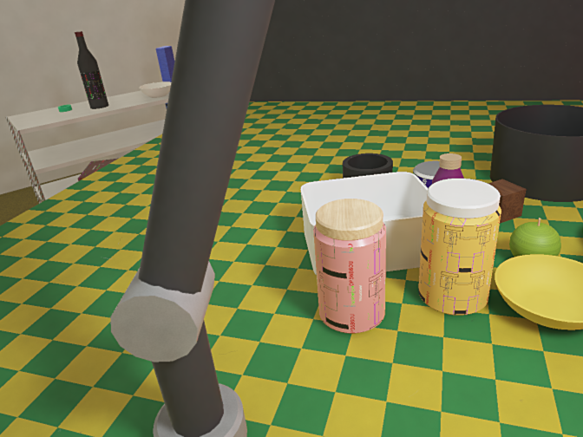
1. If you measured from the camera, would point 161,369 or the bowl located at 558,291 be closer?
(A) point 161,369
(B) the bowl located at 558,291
A
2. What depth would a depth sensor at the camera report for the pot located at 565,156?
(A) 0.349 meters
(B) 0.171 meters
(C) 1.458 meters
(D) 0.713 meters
D
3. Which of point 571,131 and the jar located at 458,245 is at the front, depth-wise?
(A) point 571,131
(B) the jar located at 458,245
B
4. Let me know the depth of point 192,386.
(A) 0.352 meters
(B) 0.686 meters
A
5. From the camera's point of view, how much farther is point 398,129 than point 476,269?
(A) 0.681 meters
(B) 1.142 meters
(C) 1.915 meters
A
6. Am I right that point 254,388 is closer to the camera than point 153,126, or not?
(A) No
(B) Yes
B
